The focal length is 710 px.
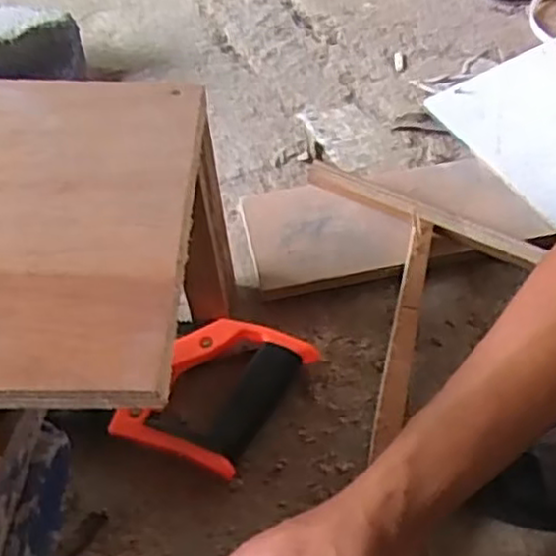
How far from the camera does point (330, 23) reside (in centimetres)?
86.8

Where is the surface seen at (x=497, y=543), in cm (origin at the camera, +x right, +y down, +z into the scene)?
(15.9, 19.2, 50.5)

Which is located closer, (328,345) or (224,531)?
(224,531)

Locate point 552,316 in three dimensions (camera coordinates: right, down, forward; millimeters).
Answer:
(155, 22, 387)

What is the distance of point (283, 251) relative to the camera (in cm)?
63.7

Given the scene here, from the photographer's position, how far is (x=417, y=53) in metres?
0.83

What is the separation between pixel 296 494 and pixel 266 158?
34.5cm

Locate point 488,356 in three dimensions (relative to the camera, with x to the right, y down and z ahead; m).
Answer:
(0.120, 0.044, 0.395)

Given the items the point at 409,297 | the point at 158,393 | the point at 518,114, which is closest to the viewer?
the point at 158,393

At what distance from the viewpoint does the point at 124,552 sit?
20.18 inches

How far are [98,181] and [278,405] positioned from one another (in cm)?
24.2

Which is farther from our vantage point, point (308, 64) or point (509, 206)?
point (308, 64)

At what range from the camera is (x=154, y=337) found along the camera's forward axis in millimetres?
352

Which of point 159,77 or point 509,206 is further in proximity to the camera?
point 159,77

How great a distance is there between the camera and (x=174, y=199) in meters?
0.41

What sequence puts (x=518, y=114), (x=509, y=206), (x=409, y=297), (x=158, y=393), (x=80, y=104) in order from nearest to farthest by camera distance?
(x=158, y=393) < (x=80, y=104) < (x=409, y=297) < (x=509, y=206) < (x=518, y=114)

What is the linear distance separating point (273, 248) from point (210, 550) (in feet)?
0.85

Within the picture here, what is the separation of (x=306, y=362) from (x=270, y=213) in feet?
0.52

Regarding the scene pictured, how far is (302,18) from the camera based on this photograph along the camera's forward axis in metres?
0.87

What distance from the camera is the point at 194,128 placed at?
1.452 feet

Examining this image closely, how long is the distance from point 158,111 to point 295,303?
0.23 meters

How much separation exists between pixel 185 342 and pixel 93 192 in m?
0.19

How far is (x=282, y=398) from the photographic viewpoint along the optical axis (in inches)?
22.46
